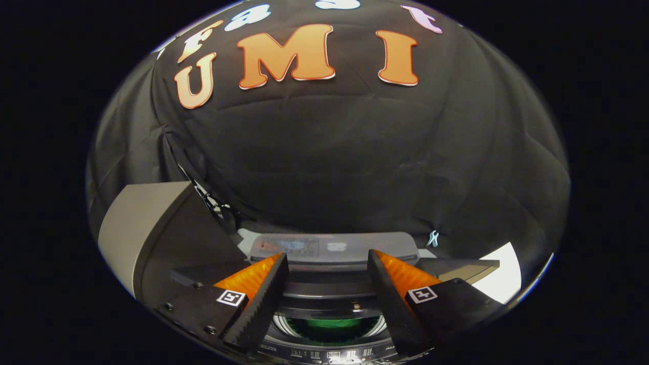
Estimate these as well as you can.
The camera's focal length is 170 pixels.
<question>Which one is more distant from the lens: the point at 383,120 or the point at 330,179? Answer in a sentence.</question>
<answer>It would be the point at 330,179.</answer>
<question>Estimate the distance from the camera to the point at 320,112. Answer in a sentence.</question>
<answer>That's 0.607 meters.</answer>
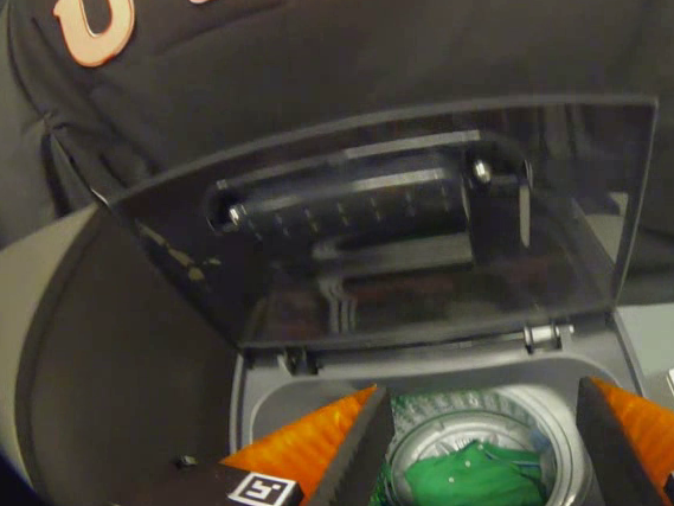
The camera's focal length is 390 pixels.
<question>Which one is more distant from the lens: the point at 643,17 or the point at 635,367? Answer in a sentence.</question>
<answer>It would be the point at 643,17.</answer>
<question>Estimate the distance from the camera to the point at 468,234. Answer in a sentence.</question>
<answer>That's 0.240 meters.</answer>
